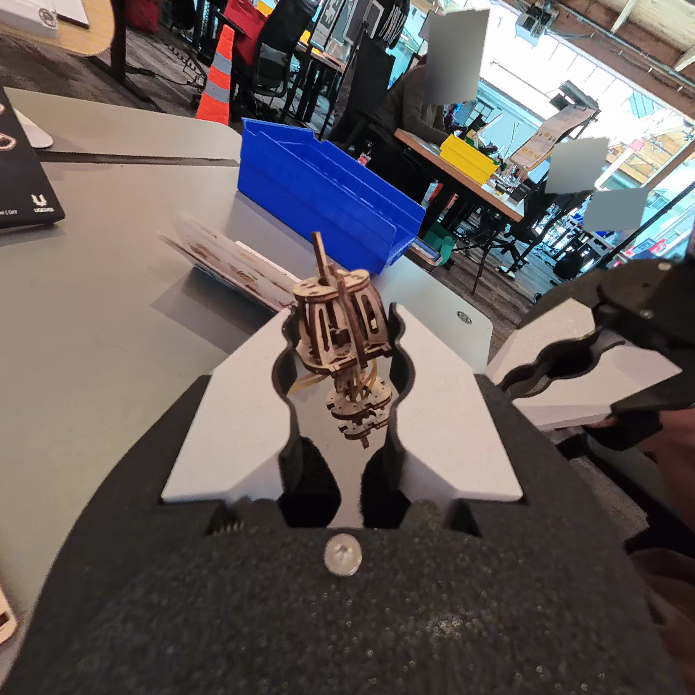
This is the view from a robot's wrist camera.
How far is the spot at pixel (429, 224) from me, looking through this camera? The spot at pixel (429, 224) is at a depth of 66.7 in.
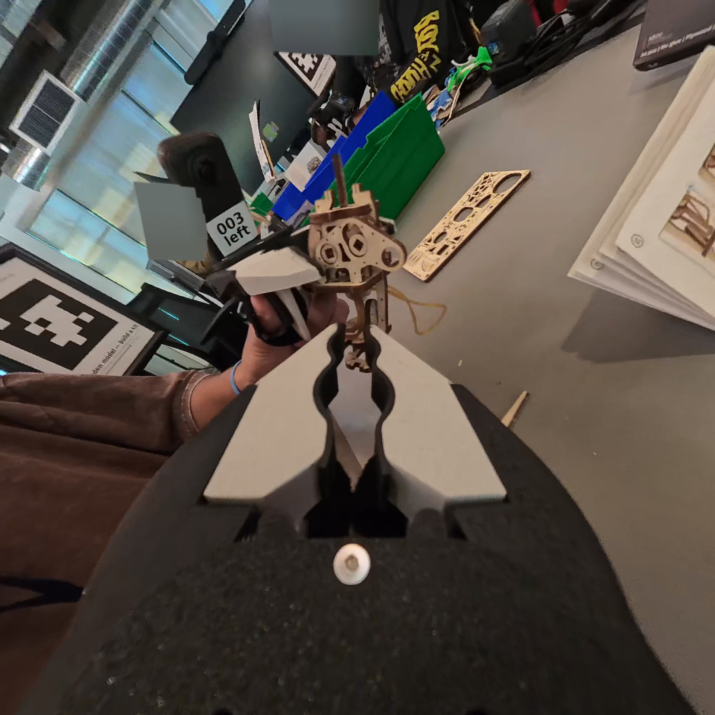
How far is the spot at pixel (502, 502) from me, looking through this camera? The spot at pixel (502, 502) is at a depth of 2.5 in.
